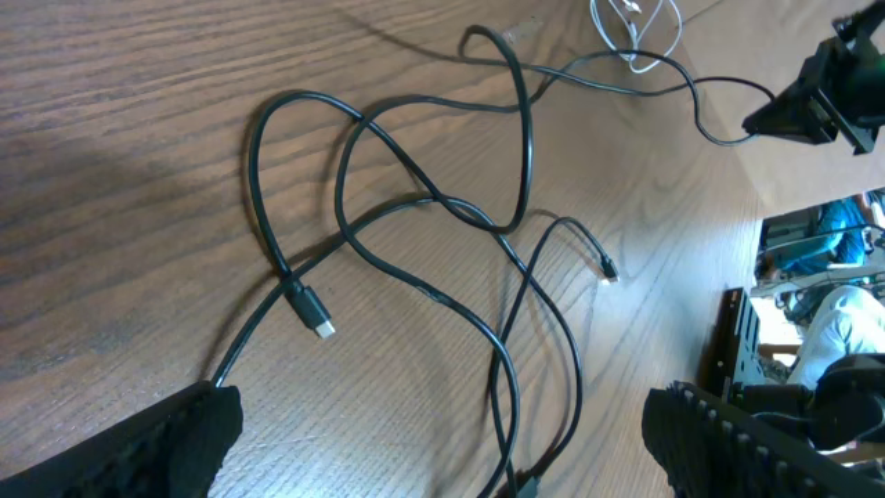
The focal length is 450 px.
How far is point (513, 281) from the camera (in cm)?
33.4
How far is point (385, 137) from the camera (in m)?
0.29
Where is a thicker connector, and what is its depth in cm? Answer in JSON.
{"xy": [306, 303], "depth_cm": 22.3}
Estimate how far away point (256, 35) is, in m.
0.25
